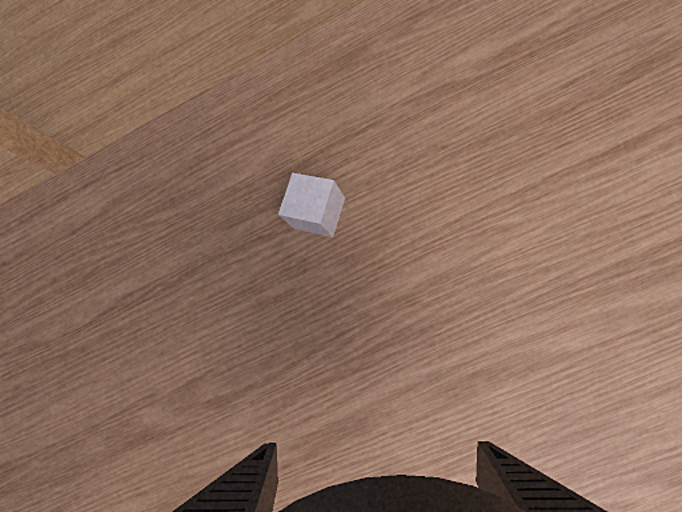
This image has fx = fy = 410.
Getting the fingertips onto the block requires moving 3 cm to the left, 8 cm up and 15 cm forward.
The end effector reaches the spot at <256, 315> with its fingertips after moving 8 cm to the left, 0 cm up and 16 cm forward.
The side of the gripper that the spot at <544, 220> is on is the right.
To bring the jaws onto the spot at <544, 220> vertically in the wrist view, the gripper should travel 7 cm up.
